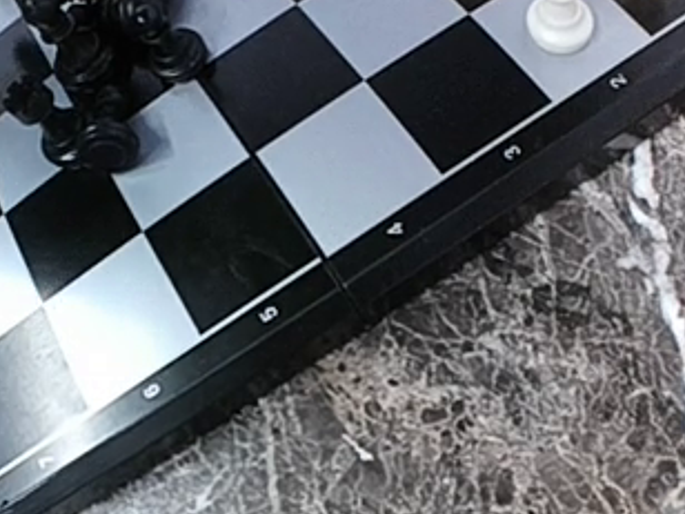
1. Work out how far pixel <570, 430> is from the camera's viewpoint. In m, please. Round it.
0.16 metres
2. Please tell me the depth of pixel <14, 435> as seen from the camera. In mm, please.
169 millimetres
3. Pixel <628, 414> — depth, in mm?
158 millimetres
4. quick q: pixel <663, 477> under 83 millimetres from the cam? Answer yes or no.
No
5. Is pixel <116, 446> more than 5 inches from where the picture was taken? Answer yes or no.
Yes
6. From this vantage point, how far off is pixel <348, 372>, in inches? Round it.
7 inches
